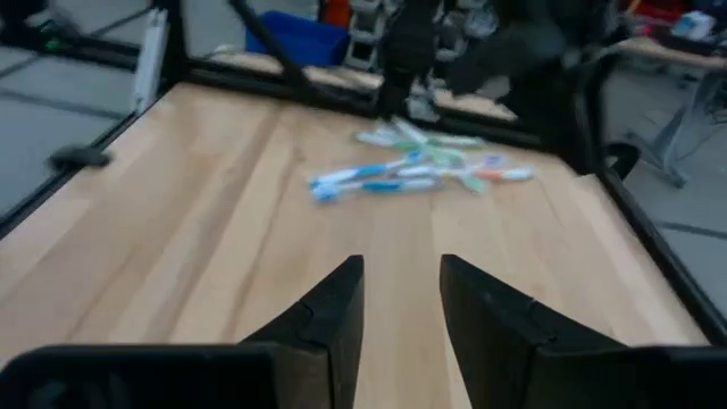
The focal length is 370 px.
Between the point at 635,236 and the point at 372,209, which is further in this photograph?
the point at 635,236

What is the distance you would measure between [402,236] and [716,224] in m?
2.69

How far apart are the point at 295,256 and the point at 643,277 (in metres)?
0.43

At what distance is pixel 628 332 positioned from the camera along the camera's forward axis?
382 millimetres

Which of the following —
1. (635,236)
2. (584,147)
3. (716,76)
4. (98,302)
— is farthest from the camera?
(716,76)

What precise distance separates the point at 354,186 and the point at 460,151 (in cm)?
21.3

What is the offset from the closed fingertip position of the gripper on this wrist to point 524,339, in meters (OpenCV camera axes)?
(0.016, 0.003, -0.049)

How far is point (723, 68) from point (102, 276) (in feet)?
9.51

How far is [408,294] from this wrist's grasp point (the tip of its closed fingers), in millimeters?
272

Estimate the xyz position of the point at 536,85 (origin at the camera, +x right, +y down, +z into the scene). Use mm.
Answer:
(105, -74, 223)

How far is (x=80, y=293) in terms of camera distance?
30.9 cm

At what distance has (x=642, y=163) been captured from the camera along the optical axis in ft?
8.58

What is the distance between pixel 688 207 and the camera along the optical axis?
225.4cm

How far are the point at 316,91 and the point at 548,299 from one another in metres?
0.45

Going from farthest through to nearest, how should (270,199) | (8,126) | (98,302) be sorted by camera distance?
1. (8,126)
2. (270,199)
3. (98,302)

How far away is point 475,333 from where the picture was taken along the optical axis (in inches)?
3.10

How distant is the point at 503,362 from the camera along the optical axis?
0.07 meters

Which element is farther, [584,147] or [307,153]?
[307,153]

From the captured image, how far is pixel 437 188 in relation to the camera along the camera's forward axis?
0.51 m

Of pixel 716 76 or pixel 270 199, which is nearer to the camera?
pixel 270 199

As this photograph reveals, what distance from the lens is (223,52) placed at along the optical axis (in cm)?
70.2

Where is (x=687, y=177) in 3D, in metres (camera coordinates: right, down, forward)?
(2.241, -0.196, 2.509)

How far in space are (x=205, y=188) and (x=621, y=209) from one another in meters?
0.59

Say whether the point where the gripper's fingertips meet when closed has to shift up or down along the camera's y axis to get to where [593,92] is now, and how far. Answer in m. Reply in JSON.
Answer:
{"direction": "up", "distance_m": 0.088}

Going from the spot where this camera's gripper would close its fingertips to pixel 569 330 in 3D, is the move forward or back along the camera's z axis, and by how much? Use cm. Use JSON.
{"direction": "back", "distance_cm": 4.8}

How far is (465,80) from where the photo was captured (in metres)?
0.20

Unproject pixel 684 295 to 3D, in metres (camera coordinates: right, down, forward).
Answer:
(0.378, 0.106, 0.428)
